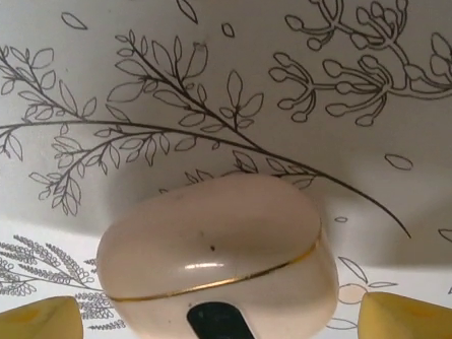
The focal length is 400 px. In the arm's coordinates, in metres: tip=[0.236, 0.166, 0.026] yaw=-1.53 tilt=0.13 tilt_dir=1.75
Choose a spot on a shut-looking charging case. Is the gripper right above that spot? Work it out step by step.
Shut-looking charging case: pixel (217, 269)
Spot straight below the gripper: (220, 313)
Offset right in the picture ≈ 0.001 m
Offset up in the picture ≈ 0.019 m
Picture right, in the arm's axes = (cos(yaw), sin(yaw)) = (cos(-1.53), sin(-1.53)) = (0.041, -0.999)
Picture up, in the arm's axes = (-sin(yaw), cos(yaw)) = (0.999, 0.041)
Move = offset right · picture right + offset up · picture up = 0.001 · (0.041, -0.999) + 0.019 · (0.999, 0.041) = (0.019, 0.000) m
New position = tip + move = (0.236, 0.166) + (0.019, 0.000) = (0.255, 0.166) m
Length of the move = √(0.019² + 0.000²) = 0.019 m
Lined up (within 0.02 m)? 0.019 < 0.02, so yes
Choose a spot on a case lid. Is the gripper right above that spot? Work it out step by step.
Case lid: pixel (234, 225)
Spot straight below the gripper: (220, 313)
Offset right in the picture ≈ 0.003 m
Offset up in the picture ≈ 0.028 m
Picture right, in the arm's axes = (cos(yaw), sin(yaw)) = (cos(-1.53), sin(-1.53)) = (0.041, -0.999)
Picture up, in the arm's axes = (-sin(yaw), cos(yaw)) = (0.999, 0.041)
Move = offset right · picture right + offset up · picture up = 0.003 · (0.041, -0.999) + 0.028 · (0.999, 0.041) = (0.028, -0.002) m
New position = tip + move = (0.236, 0.166) + (0.028, -0.002) = (0.264, 0.164) m
Length of the move = √(0.028² + (-0.002)²) = 0.028 m
Lined up (within 0.02 m)? 0.028 ≥ 0.02, so no
